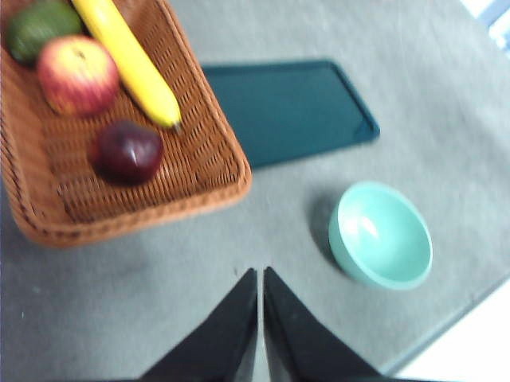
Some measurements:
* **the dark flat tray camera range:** 50.2cm
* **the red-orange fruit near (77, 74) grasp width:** 6.6cm
